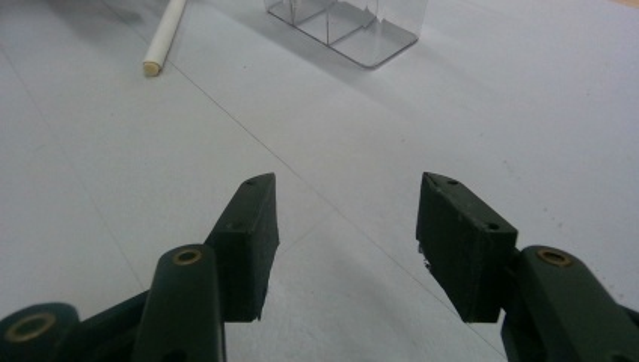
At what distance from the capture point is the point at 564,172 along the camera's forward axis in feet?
0.57

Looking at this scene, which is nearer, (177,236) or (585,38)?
(177,236)

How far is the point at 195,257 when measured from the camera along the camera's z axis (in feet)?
0.22

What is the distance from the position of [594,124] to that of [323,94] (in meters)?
0.17

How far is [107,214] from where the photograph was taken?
173mm

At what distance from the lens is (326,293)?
0.473ft

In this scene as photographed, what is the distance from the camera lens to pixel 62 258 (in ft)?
0.53

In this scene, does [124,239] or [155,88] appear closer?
[124,239]

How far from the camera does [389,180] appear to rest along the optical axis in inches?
6.98

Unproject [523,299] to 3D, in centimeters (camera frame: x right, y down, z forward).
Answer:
(4.0, 2.3, 6.3)

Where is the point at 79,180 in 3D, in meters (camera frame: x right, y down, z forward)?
(-0.139, 0.000, 0.188)

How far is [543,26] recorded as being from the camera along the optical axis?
0.25m

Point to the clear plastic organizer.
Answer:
(347,26)

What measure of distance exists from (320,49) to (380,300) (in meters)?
0.19

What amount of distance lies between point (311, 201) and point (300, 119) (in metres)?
0.06

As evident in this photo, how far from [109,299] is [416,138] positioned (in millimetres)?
178

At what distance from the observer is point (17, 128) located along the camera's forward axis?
21.6 cm

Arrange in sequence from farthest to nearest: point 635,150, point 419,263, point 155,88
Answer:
1. point 155,88
2. point 635,150
3. point 419,263
